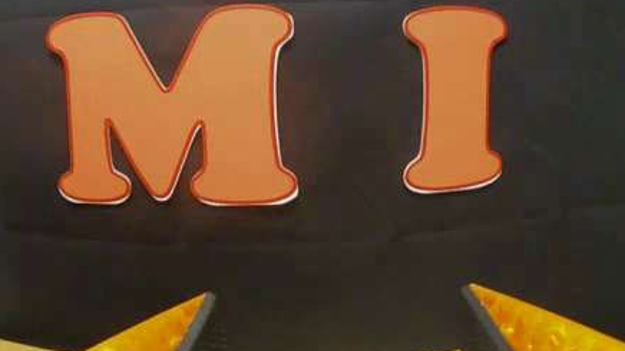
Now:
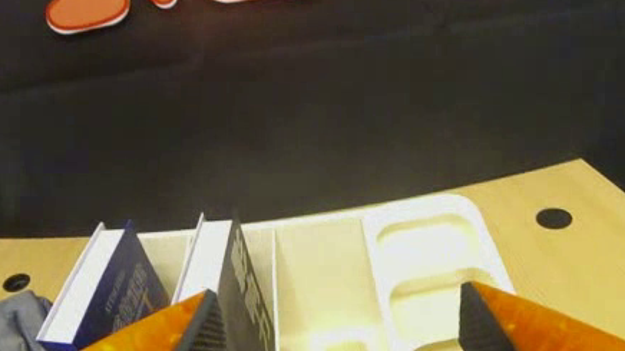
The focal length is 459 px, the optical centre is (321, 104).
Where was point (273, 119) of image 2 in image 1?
[240, 299]
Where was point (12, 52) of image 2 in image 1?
[23, 200]
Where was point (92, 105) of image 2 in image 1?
[86, 261]
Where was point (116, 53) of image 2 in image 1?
[114, 226]
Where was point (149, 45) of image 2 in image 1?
[143, 226]
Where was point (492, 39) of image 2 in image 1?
[440, 246]
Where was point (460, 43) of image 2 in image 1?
[411, 250]
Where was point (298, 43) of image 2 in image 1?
[268, 242]
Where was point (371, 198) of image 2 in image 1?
out of view
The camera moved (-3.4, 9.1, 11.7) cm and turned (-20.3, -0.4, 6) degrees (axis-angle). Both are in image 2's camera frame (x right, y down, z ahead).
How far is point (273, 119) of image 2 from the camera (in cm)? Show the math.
Same point in image 1: (240, 299)
Lens distortion: too large to triangulate
Depth by eye: about 65.3 cm
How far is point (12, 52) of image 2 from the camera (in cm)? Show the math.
Same point in image 1: (23, 200)
Lens distortion: too large to triangulate
Depth by eye: about 55.5 cm
